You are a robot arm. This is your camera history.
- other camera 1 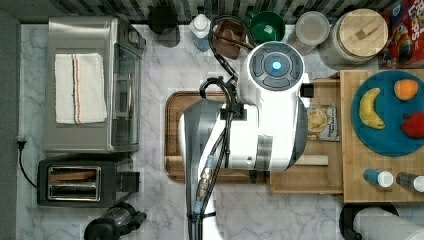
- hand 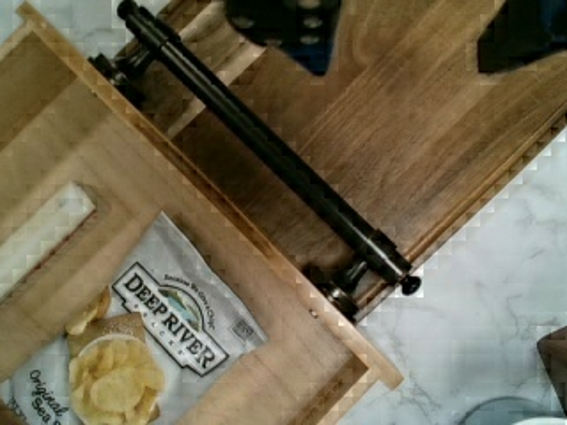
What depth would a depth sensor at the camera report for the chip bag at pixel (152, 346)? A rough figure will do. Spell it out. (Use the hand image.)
four hundred one millimetres
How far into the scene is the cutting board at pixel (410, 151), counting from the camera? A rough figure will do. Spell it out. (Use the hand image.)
four hundred fifty-five millimetres
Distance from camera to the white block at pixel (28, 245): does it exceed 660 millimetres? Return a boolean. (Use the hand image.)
false
